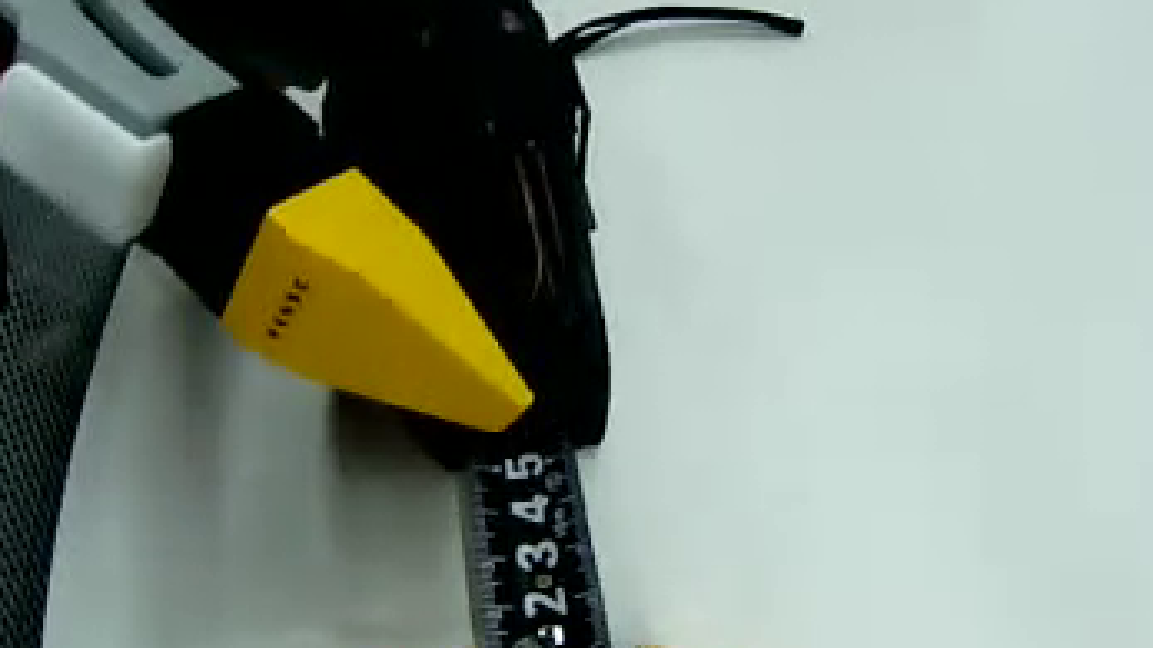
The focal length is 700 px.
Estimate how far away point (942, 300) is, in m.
0.168
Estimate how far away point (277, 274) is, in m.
0.097
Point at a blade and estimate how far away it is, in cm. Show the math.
Location: (536, 559)
Opposite edges: (470, 603), (597, 576)
Span in pixels = sqrt((597 - 470)^2 + (603 - 576)^2) = 130 px
True span ≈ 2.4 cm
Depth = focal length * true span / span in pixels = 700 * 2.4 / 130 = 12.9 cm
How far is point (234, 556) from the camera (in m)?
0.149
